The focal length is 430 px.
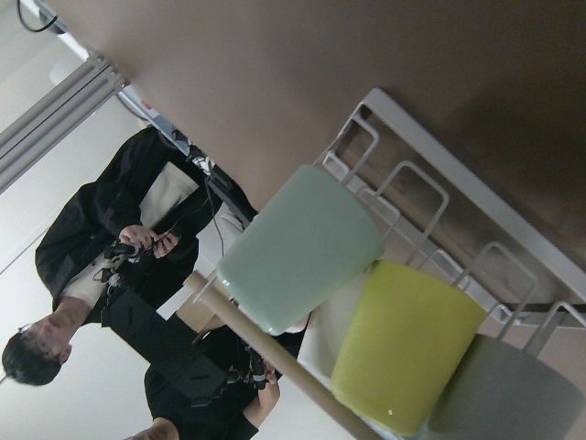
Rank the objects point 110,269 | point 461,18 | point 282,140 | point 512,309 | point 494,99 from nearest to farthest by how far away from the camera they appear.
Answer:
point 461,18 < point 494,99 < point 512,309 < point 282,140 < point 110,269

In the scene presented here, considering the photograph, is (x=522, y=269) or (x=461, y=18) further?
(x=522, y=269)

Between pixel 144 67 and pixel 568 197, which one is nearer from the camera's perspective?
pixel 568 197

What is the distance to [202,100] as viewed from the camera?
1.799 ft

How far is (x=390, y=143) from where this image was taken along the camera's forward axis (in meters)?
0.32

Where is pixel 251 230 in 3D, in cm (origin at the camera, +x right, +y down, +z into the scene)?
(-2.5, 0.5, 24.8)

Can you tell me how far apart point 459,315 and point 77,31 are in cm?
76.7

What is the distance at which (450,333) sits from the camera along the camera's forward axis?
23.6 cm

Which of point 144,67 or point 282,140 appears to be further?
point 144,67

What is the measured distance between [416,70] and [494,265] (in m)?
0.19

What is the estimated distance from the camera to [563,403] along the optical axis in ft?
0.75

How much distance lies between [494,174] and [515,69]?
83 millimetres

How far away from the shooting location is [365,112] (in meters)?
0.31

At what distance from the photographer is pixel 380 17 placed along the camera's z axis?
0.23 m

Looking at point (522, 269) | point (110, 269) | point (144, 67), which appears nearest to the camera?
point (522, 269)

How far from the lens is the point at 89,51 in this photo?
750mm

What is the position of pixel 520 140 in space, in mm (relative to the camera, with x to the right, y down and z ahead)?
(124, -45, 232)

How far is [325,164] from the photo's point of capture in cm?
40.3

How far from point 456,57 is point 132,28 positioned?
0.44 meters

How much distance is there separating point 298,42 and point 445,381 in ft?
0.80

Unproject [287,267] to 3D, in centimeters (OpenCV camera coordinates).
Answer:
(-0.3, 2.4, 23.2)

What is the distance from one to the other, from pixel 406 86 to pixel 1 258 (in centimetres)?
274.2

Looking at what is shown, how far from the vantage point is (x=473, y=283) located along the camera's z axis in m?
0.40
